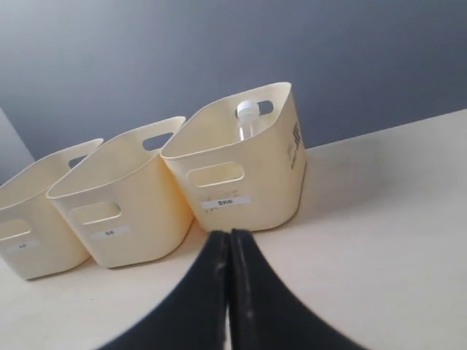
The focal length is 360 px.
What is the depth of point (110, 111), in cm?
108.5
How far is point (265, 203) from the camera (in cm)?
48.0
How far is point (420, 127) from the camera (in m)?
0.610
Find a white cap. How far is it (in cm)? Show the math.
Position in the image: (246, 107)
Endpoints: (237, 109), (258, 107)
Size in pixels = sqrt((258 - 237)^2 + (109 - 107)^2) = 21 px
Physical size: about 3.9 cm
Distance = focal length * physical size / size in pixels = 360 * 3.9 / 21 = 66.9 cm
